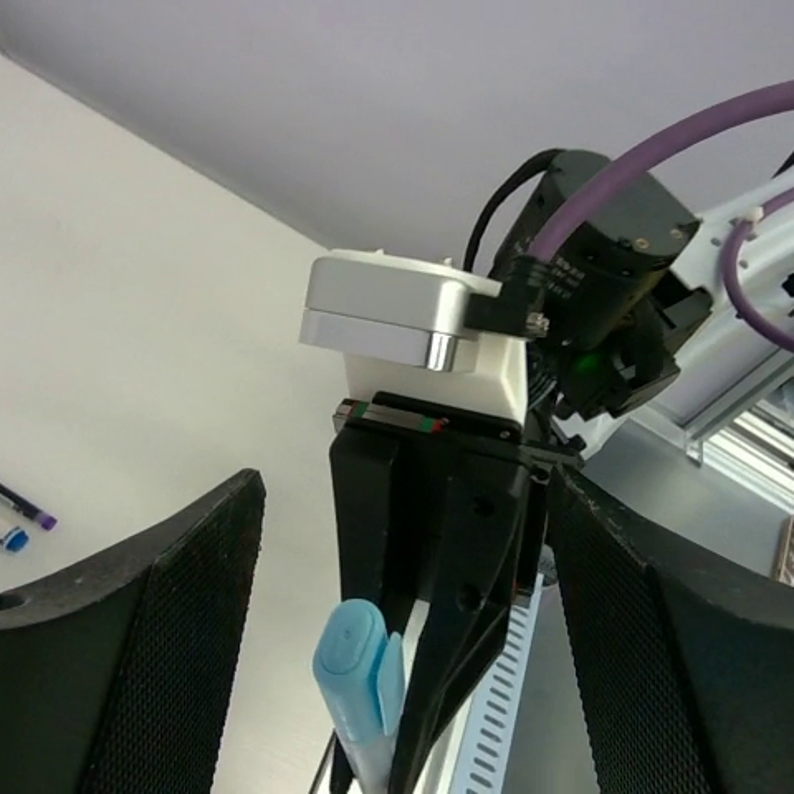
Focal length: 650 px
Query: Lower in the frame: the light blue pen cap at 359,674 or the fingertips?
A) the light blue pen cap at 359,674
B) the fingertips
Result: A) the light blue pen cap at 359,674
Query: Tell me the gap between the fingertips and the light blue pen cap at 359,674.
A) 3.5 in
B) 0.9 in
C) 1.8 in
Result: C) 1.8 in
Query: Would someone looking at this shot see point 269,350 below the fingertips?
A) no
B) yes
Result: A) no
